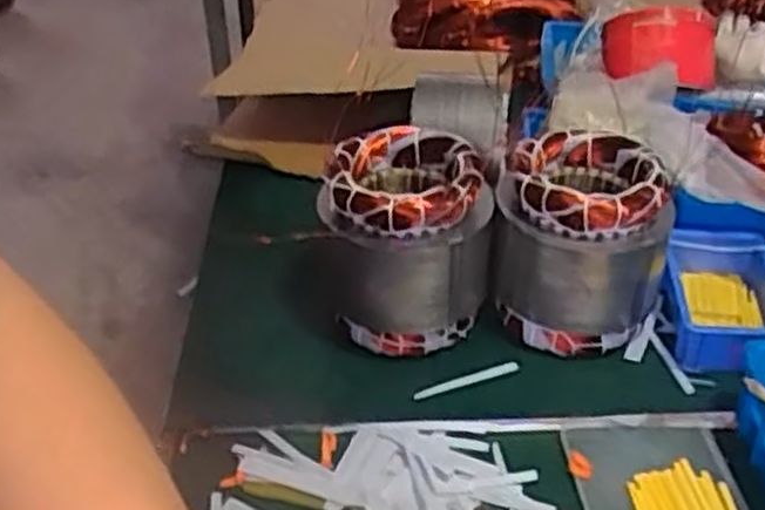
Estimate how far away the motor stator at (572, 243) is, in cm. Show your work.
Endpoints: (580, 130), (580, 356)
Physical size ≈ 20.2 cm
Apparent size = 356 − 130 = 226 px
Focal length ≈ 910 px
Distance from the camera = focal length × physical size / apparent size = 910 × 20.2 / 226 = 81.3 cm
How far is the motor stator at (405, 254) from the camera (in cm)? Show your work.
Endpoints: (404, 124), (404, 356)
Physical size ≈ 20.7 cm
Apparent size = 356 − 124 = 232 px
Distance from the camera = focal length × physical size / apparent size = 910 × 20.7 / 232 = 81.2 cm
